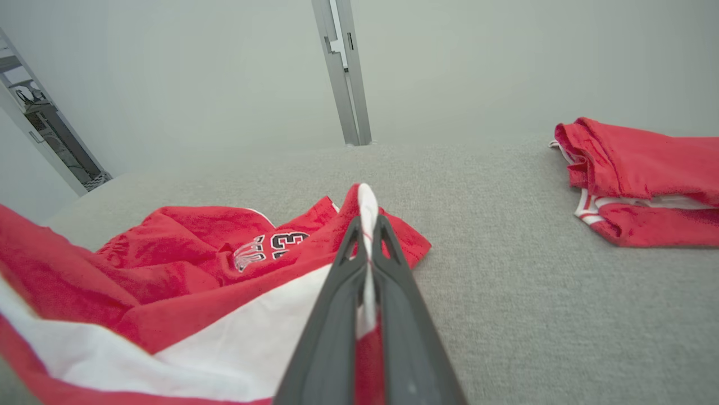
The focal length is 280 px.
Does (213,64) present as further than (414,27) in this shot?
Yes

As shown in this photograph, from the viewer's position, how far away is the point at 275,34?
64.1cm

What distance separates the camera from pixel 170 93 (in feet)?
2.583

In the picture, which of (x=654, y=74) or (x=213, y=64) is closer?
(x=654, y=74)

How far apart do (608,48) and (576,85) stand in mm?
83

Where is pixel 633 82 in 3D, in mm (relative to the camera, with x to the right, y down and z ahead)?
(578, -249, 549)

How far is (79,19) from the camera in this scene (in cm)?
70.0

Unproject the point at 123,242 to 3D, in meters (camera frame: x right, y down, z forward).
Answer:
(-0.198, 0.035, 0.229)

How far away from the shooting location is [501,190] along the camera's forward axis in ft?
0.930

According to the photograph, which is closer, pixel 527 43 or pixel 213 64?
pixel 527 43

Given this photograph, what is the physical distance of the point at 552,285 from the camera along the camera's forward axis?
0.192m

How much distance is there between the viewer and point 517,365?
16.0 cm

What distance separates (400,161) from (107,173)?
4.030 ft

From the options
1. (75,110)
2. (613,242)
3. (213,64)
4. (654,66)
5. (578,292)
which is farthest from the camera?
(75,110)

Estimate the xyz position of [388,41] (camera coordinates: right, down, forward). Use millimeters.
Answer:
(68, -351, 604)

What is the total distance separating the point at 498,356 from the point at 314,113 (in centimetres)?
69.2

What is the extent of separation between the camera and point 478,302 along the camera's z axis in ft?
0.632

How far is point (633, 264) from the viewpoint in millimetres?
193

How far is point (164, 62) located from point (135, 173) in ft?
1.237

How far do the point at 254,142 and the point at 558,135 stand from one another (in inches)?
29.92

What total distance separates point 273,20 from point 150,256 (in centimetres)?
60.9

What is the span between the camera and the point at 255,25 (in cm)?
63.7

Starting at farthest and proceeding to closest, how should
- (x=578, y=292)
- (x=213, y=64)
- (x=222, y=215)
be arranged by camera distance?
(x=213, y=64) → (x=222, y=215) → (x=578, y=292)
